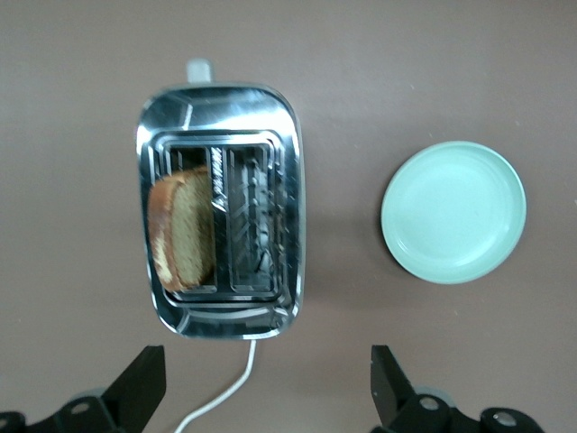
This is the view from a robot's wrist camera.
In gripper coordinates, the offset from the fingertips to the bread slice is 0.086m left, 0.047m up and 0.145m forward.
